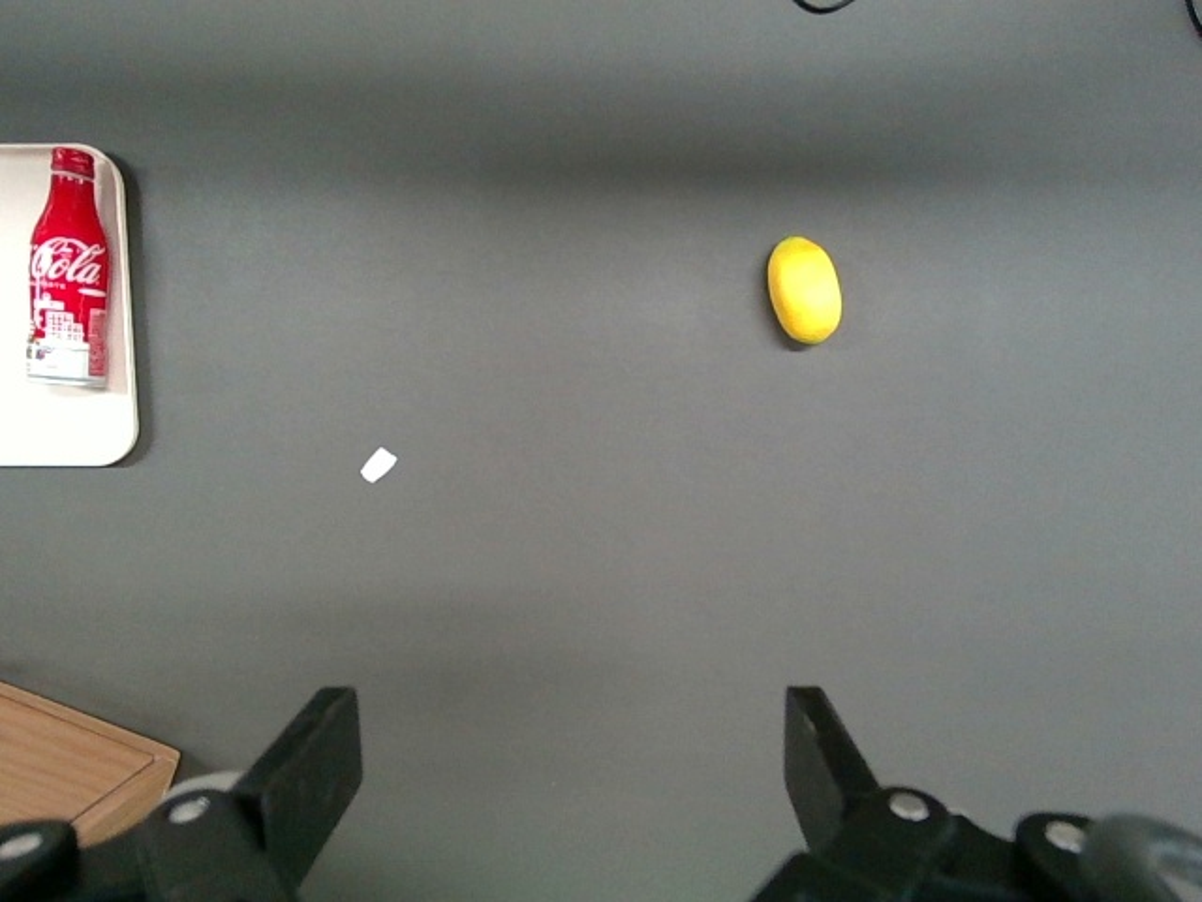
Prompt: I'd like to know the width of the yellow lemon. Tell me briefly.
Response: 48 mm

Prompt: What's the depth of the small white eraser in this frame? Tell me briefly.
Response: Estimated at 578 mm.

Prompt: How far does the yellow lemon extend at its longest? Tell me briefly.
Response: Approximately 75 mm.

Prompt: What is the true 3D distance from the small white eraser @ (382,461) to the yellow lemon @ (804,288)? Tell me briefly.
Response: 341 mm or so.

